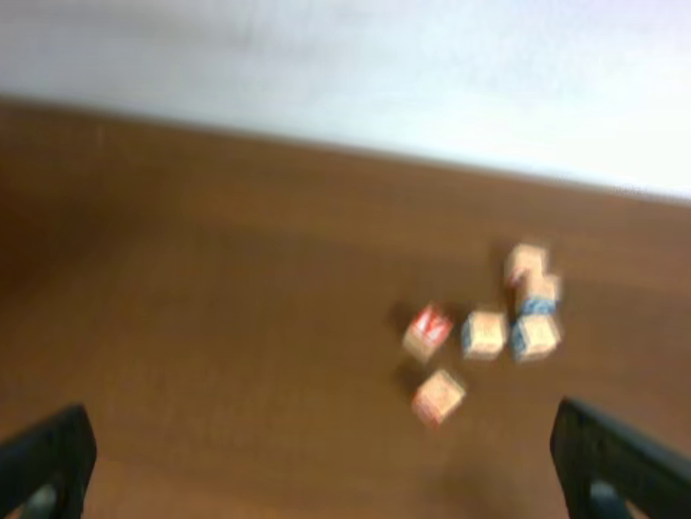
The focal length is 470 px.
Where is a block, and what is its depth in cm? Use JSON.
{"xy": [487, 323], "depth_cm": 45.4}
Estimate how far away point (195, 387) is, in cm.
43.7
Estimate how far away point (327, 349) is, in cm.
46.4
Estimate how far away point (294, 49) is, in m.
0.530
